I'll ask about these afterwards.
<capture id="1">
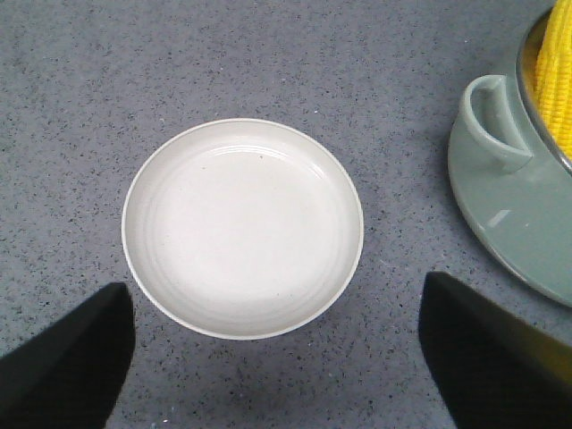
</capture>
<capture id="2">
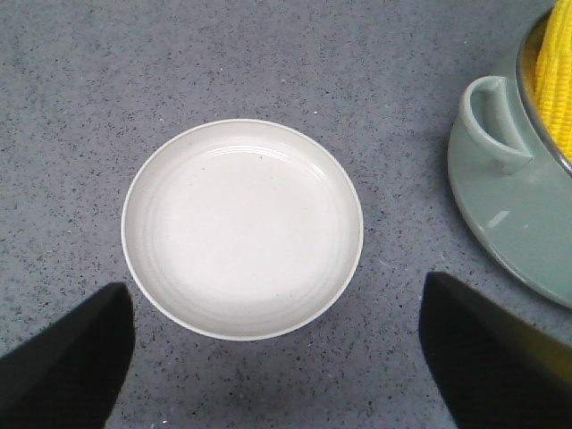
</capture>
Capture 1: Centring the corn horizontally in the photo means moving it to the left.
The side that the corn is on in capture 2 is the right.
